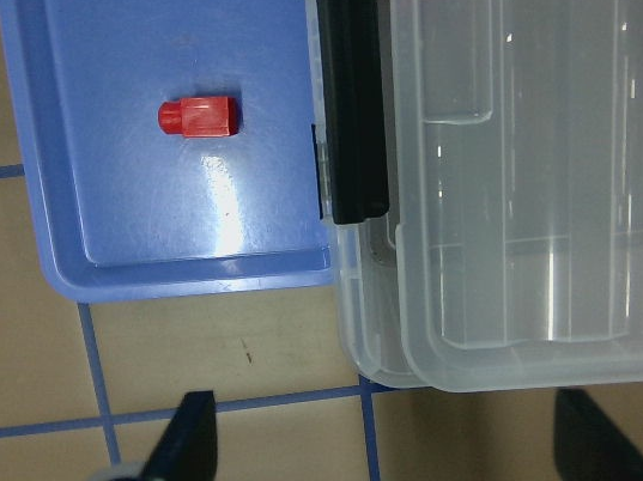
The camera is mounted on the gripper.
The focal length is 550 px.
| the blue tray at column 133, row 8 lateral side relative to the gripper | Left. |
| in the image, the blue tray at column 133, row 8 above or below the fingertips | Above. |
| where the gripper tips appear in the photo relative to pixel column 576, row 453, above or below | Above. |
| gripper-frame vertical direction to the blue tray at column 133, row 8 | Up. |
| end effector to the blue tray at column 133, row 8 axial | 30.1 centimeters. |
